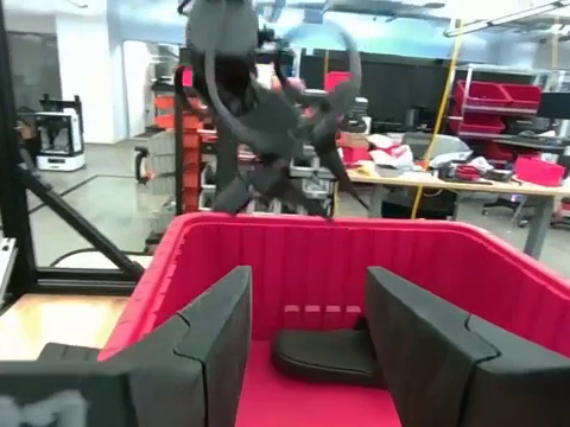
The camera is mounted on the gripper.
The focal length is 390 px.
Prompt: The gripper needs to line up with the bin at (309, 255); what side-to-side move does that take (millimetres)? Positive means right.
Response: 44

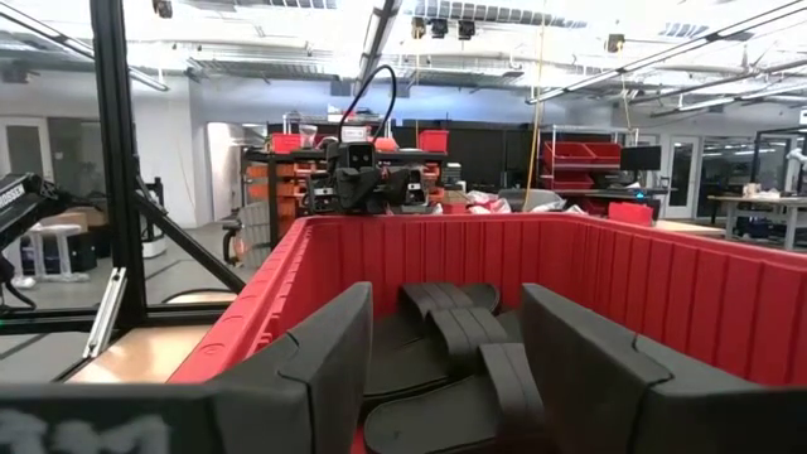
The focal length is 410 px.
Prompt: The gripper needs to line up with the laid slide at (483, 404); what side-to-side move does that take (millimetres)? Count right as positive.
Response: 55

